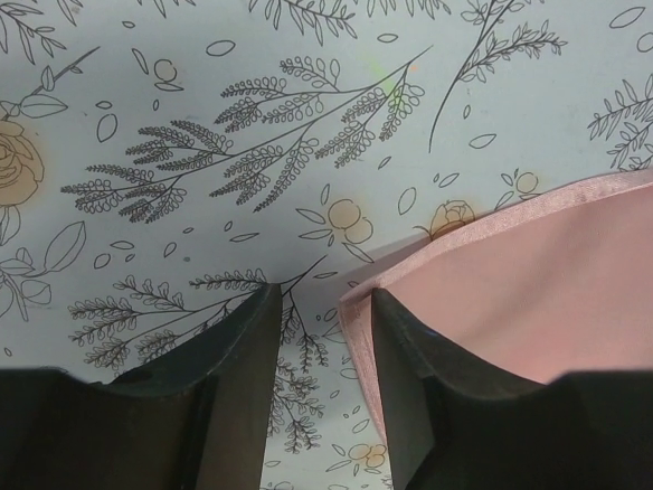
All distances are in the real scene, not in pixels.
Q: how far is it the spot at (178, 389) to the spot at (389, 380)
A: 5.9 centimetres
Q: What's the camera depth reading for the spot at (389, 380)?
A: 10.6 centimetres
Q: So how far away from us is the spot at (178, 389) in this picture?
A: 6.1 centimetres
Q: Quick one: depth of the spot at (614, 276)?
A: 17.0 centimetres
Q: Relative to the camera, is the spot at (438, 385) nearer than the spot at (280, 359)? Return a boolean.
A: true
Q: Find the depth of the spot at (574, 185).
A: 15.2 centimetres
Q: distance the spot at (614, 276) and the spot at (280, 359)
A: 13.4 centimetres
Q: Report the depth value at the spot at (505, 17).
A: 12.8 centimetres
